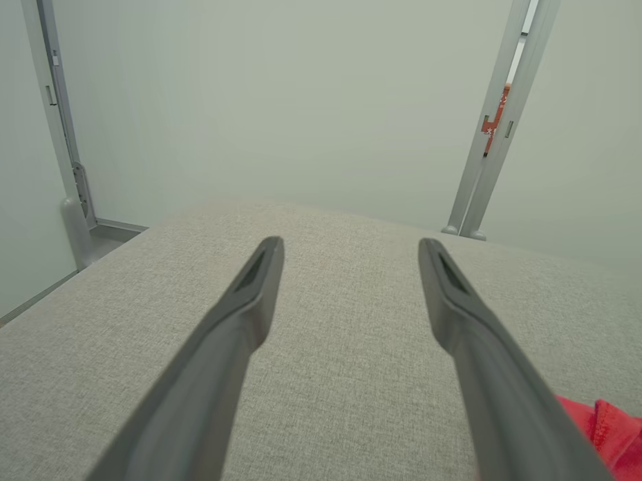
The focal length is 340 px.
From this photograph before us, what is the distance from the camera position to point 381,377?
0.25m

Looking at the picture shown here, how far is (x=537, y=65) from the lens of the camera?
617 mm

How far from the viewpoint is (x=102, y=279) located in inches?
13.57

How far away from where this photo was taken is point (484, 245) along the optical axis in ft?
1.51

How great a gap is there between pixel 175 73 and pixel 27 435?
2.531 ft

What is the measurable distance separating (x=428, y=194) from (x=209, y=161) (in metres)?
0.55

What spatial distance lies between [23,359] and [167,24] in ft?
2.42

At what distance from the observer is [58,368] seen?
251mm

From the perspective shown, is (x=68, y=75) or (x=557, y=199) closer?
(x=557, y=199)

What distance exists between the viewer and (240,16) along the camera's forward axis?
0.69 m

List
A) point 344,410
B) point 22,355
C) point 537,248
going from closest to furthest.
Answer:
point 344,410 < point 22,355 < point 537,248

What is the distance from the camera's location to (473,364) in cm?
6.8

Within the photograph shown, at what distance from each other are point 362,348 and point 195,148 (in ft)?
2.44

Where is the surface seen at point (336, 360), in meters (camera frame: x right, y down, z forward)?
(0.012, 0.094, 0.265)

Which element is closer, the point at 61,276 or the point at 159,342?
the point at 159,342

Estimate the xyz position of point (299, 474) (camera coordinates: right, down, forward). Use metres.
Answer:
(-0.012, 0.138, 0.200)

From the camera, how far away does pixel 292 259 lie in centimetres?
38.0

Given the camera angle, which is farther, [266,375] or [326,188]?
[326,188]

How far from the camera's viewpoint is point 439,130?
2.350 ft

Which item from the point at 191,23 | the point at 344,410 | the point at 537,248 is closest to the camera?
the point at 344,410

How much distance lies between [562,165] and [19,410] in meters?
0.90

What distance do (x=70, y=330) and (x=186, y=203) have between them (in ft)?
2.26

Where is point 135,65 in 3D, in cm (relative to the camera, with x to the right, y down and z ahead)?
(-42.9, -40.7, 78.2)
